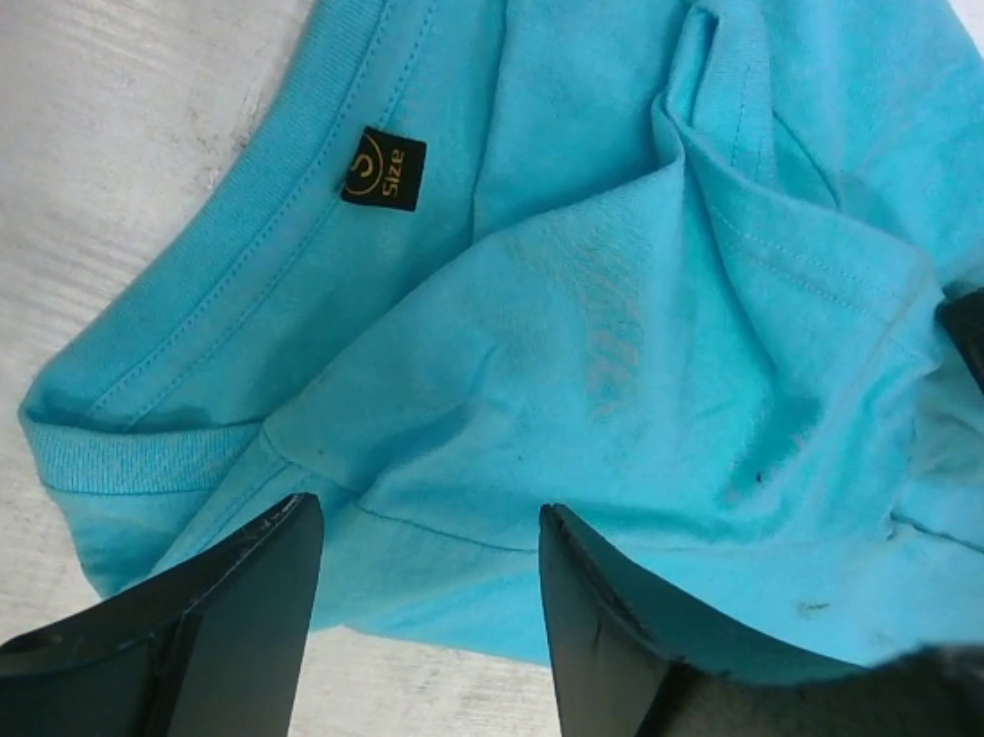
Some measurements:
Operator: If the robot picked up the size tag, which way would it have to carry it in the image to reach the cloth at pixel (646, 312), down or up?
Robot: Down
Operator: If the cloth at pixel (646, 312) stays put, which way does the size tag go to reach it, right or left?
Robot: Right
